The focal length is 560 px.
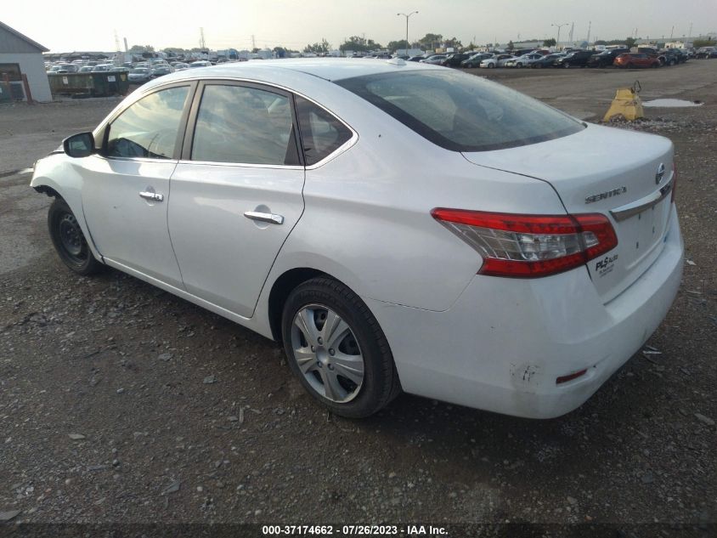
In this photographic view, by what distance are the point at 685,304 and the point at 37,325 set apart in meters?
4.56

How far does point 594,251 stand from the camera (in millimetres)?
2146

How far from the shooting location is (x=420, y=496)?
2.40 m

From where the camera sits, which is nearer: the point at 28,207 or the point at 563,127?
the point at 563,127

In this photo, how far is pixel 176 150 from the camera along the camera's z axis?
3.40 meters

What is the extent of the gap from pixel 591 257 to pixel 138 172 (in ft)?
9.11

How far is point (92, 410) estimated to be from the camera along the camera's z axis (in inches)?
119

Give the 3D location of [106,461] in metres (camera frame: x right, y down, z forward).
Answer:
(-1.19, 0.91, 2.66)

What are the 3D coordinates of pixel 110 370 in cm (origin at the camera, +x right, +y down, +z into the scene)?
(-150, 61, 340)

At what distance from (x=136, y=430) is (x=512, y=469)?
6.09 feet

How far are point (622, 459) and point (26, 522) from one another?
258cm

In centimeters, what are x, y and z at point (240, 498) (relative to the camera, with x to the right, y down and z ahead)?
(-51, 99, 243)

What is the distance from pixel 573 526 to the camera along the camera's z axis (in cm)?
222

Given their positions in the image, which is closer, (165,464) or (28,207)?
(165,464)

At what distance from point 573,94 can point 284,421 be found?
22.8 meters

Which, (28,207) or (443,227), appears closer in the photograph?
(443,227)

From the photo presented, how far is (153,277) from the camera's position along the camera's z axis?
378cm

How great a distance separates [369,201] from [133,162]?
6.71 feet

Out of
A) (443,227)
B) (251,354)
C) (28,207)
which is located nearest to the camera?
(443,227)

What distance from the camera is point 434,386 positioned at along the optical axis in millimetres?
2402

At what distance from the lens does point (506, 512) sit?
2304 millimetres

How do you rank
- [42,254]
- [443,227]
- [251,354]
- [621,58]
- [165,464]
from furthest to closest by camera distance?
[621,58]
[42,254]
[251,354]
[165,464]
[443,227]

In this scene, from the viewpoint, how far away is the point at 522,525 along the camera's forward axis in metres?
2.24
